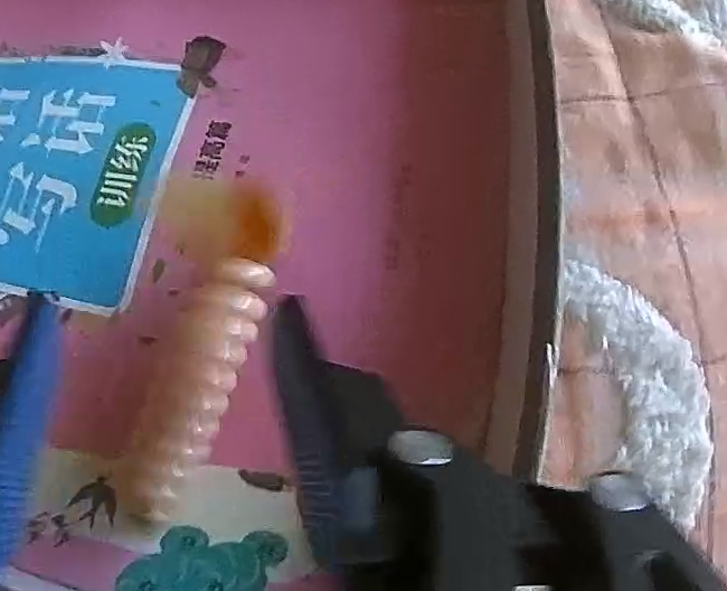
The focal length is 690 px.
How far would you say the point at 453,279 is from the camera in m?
0.173

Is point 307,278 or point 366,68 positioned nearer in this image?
point 307,278

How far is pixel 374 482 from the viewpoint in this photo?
8.5 cm

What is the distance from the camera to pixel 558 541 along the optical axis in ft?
0.270

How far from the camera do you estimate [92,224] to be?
0.178m

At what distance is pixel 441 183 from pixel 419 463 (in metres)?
0.112

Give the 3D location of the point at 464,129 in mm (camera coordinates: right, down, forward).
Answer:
(30, -45, 190)

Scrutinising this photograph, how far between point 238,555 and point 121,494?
0.031 metres

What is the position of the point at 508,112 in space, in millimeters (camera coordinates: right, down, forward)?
(43, -50, 191)

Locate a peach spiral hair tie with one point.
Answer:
(198, 396)

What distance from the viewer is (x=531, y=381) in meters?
0.133

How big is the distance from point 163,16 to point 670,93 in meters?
0.169

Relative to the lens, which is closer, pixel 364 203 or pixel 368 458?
pixel 368 458

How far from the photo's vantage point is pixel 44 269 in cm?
17.3

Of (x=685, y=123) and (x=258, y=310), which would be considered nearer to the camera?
(x=258, y=310)

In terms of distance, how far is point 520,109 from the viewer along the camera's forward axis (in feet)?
0.580

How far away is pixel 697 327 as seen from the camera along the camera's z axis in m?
0.166

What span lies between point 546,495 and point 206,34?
0.180m
